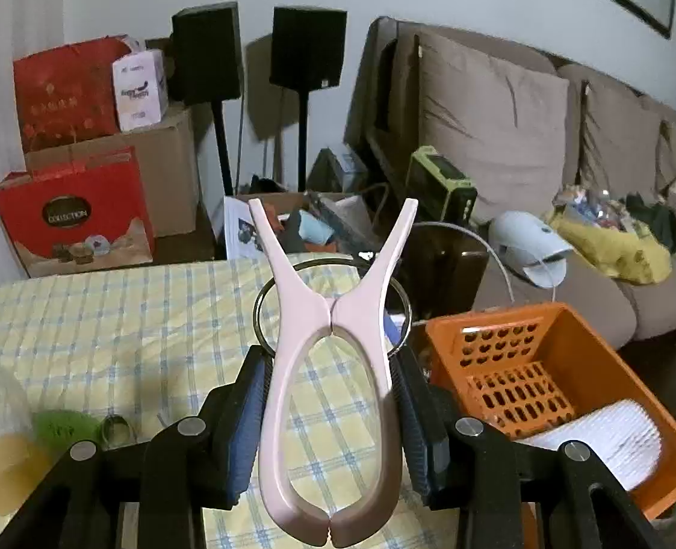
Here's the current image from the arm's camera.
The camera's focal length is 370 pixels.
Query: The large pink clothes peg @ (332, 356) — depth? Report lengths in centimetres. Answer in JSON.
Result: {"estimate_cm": 37.2}
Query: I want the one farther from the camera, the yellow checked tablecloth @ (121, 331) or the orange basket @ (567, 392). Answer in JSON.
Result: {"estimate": "orange basket"}
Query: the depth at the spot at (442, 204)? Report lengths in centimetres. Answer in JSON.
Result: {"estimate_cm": 59.5}
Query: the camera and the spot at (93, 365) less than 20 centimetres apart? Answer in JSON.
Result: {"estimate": false}
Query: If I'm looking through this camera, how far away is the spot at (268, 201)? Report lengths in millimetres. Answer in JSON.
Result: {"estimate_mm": 842}
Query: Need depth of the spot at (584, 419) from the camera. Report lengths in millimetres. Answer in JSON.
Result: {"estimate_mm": 311}
